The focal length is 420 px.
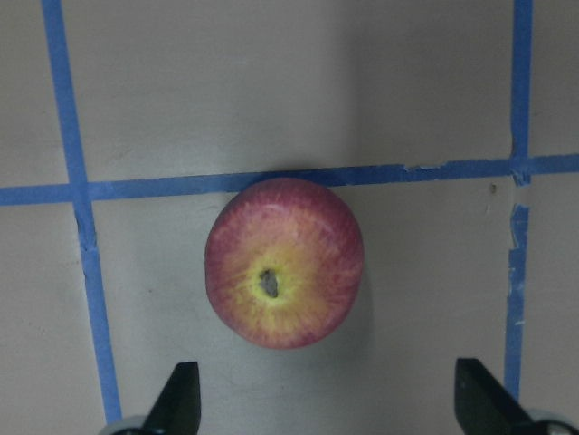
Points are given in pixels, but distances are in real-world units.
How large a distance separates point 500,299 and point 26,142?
0.893 feet

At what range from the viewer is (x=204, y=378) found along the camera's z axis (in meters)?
0.25

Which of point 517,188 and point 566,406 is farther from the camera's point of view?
point 566,406

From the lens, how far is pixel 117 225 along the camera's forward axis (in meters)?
0.23

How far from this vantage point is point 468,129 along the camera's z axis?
0.22 metres

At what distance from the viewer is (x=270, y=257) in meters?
0.17

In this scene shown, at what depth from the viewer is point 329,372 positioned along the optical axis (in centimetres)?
24.6

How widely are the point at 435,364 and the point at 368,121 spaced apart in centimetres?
14.6

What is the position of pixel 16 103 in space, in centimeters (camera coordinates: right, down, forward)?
(-14.2, -5.9, 21.5)

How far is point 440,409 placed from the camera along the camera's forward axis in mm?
252

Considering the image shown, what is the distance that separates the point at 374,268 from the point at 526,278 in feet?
0.28

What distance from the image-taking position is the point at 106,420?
25.0cm

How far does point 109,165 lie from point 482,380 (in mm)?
197

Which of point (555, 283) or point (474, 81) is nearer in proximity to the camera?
point (474, 81)

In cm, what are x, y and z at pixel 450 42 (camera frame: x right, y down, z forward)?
(8.1, -9.0, 21.2)

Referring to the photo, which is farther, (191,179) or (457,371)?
(191,179)

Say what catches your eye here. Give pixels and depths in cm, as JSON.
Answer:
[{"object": "apple", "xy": [283, 264], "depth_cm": 17.5}]

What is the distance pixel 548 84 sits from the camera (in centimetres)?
21.6
